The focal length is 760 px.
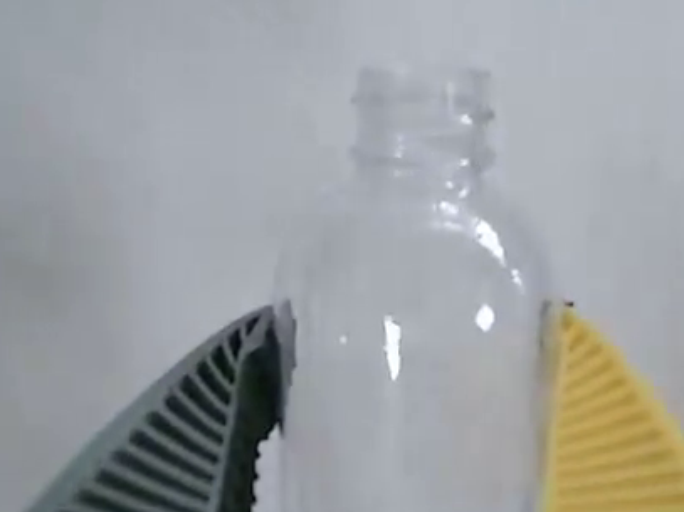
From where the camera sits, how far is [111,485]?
0.320ft

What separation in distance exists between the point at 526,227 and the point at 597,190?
2.6 centimetres

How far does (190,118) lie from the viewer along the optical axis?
0.245 meters

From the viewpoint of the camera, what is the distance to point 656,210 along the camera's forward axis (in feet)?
0.789

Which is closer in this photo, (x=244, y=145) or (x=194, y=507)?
(x=194, y=507)

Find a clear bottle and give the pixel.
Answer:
[414, 363]

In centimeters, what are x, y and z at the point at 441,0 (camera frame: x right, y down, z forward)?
(3.2, -8.4, 24.4)

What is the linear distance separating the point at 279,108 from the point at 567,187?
0.316 feet

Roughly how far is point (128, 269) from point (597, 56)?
16.6 cm

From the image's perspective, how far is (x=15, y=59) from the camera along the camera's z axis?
0.809 ft

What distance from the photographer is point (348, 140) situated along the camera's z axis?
9.58 inches

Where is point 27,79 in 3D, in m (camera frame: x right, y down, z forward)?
(-0.101, -0.057, 0.246)

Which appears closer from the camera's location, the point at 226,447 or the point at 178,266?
the point at 226,447

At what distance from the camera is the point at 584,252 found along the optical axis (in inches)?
9.47

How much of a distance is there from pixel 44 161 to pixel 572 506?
8.03 inches

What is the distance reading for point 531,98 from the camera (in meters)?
0.242

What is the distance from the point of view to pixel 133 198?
0.802 ft
